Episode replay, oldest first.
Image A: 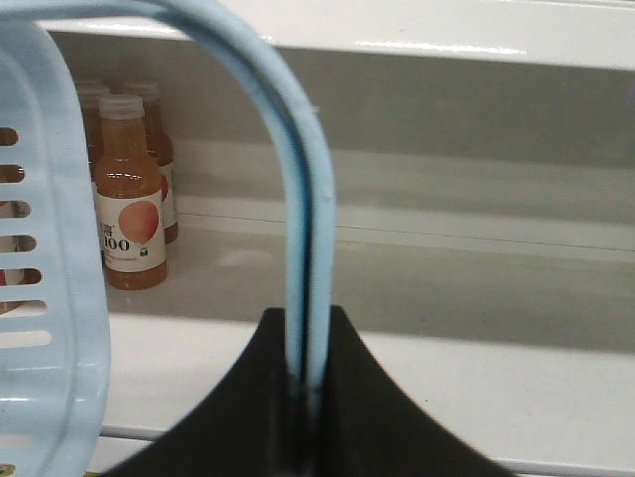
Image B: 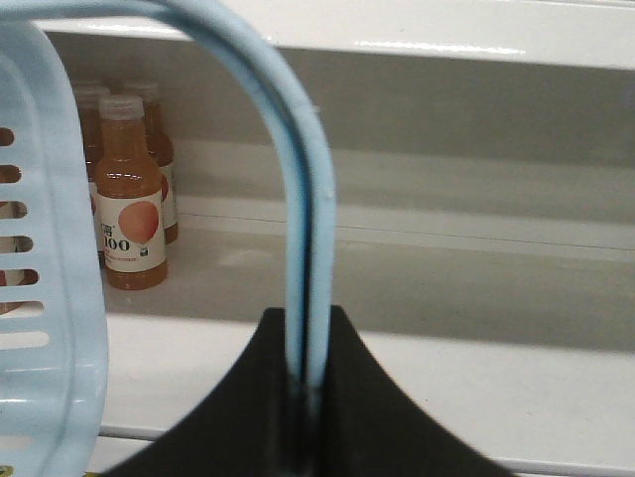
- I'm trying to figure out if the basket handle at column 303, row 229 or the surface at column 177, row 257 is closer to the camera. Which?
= basket handle at column 303, row 229
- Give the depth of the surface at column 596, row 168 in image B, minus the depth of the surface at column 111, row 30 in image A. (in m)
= 0.384
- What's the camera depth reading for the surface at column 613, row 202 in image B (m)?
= 0.626
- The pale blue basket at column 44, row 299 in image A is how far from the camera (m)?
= 0.244
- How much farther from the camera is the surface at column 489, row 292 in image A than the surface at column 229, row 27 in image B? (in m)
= 0.445
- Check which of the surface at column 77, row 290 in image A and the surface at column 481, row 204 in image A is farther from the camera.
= surface at column 481, row 204 in image A
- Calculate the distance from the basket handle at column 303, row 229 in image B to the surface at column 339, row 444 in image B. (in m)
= 0.041
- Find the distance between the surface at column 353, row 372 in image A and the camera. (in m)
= 0.083
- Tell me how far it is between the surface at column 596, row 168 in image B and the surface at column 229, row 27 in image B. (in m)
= 0.642
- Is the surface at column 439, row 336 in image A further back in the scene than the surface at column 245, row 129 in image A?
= No.
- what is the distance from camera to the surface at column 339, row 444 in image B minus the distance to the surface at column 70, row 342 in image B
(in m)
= -0.153
